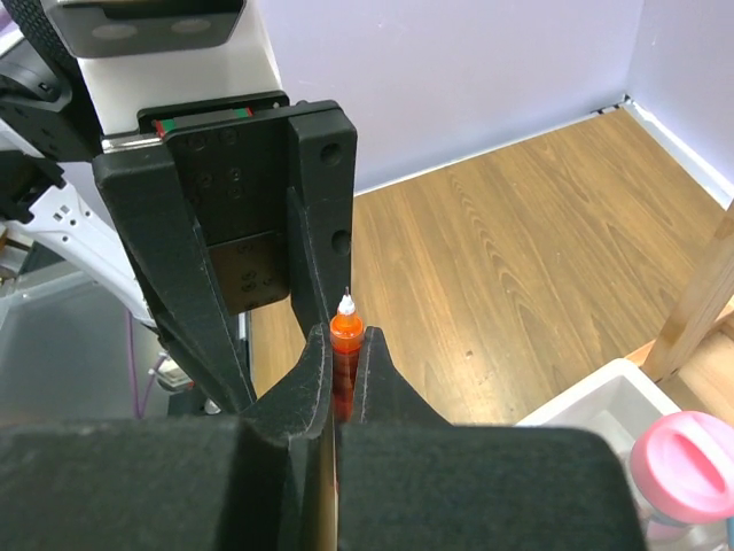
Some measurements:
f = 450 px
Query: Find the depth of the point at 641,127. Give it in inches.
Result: 29.3 in.
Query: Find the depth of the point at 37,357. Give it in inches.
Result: 31.0 in.
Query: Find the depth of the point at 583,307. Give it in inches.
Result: 23.2 in.
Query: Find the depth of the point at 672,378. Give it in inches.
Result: 19.8 in.
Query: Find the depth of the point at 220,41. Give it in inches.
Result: 5.1 in.
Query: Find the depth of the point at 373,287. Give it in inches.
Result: 27.2 in.
